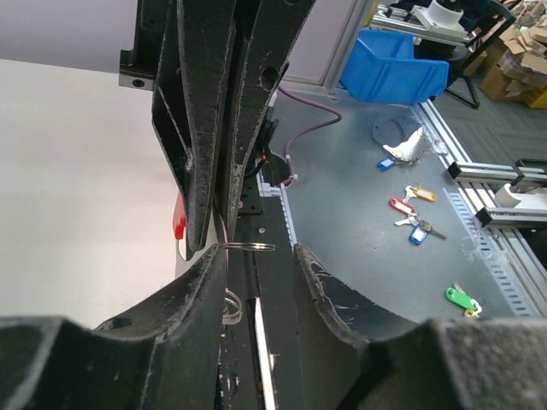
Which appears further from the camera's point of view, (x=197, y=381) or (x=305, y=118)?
(x=305, y=118)

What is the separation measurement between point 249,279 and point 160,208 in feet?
0.555

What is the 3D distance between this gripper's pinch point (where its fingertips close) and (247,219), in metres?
0.407

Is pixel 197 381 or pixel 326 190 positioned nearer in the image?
pixel 197 381

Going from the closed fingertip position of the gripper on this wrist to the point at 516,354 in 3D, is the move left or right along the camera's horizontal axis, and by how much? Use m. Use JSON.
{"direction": "right", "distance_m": 0.027}

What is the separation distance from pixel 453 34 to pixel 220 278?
1.360 metres

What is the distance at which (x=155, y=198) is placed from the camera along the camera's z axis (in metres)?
0.543

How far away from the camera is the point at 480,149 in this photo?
98.14 inches

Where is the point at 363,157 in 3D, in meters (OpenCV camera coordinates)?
(0.177, -0.093, 0.730)

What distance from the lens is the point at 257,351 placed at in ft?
1.422

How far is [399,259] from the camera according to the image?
1.912ft

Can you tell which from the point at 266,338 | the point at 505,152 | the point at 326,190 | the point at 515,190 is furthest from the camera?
the point at 505,152

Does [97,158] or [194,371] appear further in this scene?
[97,158]

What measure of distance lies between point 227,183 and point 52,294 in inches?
14.56

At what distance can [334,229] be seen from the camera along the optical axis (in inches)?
23.15

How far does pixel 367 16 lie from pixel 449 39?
0.610m

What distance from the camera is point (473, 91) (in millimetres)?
2990

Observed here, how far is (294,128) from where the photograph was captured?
733 mm

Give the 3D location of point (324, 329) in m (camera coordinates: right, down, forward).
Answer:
(0.010, 0.024, 0.070)

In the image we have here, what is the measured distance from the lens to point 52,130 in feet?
1.884

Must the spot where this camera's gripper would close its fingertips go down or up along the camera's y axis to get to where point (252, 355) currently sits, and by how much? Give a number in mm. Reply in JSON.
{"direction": "down", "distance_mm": 159}

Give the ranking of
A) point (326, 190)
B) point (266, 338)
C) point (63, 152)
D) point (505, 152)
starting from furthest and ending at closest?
point (505, 152) > point (326, 190) > point (63, 152) > point (266, 338)

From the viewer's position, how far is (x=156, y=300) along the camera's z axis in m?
0.089

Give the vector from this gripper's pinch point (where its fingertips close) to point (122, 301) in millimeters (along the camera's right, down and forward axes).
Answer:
(-175, 98, 284)

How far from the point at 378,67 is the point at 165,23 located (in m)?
0.713

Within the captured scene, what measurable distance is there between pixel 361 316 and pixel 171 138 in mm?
142

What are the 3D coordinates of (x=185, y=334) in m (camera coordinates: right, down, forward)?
(-0.017, 0.024, 0.069)
